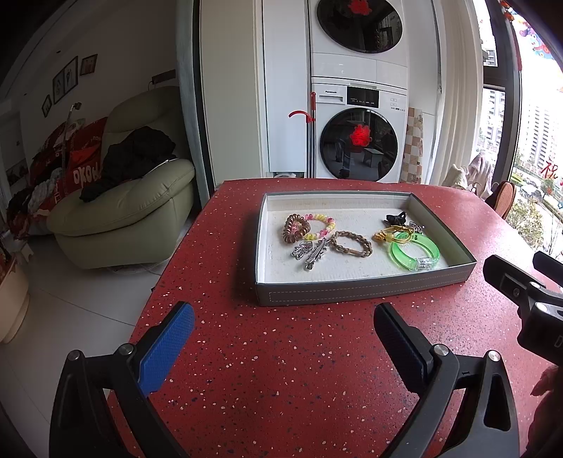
Tell me the distance from the camera to the surface at 417,222.
34.2 centimetres

Range to the surface at 245,161?
98.7 centimetres

Need depth of the surface at 259,401 from the camera.
14.2 centimetres

Compare the surface at 242,171 with the surface at 361,161: which one is closer to the camera?
the surface at 242,171

distance from the surface at 361,161 to the surface at 259,401?
133.0 centimetres

What's the range from the camera to the surface at 289,136?
119.1 centimetres

depth from camera for the surface at 113,224
76.5 centimetres

